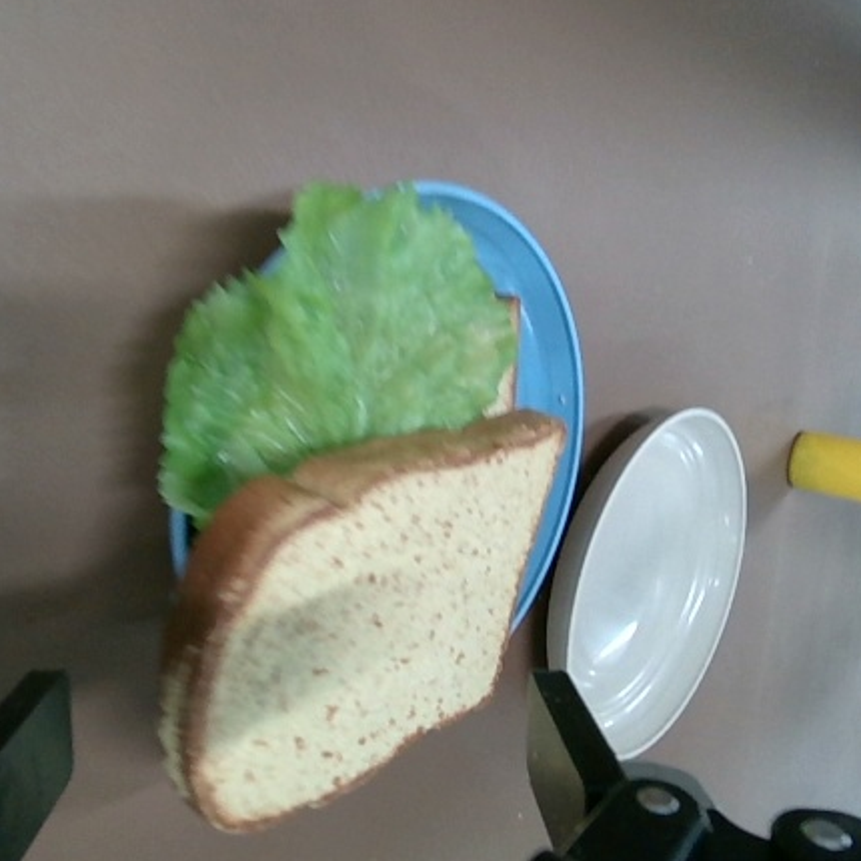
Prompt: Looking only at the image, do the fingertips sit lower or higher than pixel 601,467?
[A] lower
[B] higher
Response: [A]

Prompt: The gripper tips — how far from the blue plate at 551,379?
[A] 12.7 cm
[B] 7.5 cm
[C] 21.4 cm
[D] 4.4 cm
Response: [C]

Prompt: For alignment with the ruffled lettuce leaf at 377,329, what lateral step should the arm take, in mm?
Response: 18 mm to the right

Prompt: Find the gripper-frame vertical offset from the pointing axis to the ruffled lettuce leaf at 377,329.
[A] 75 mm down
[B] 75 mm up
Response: [B]

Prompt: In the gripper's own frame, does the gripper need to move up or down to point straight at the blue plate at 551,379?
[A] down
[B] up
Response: [B]

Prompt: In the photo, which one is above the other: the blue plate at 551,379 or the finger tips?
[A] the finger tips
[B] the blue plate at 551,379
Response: [B]

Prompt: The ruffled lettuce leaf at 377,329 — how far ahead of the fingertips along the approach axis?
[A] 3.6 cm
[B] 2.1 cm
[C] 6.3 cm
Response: [C]

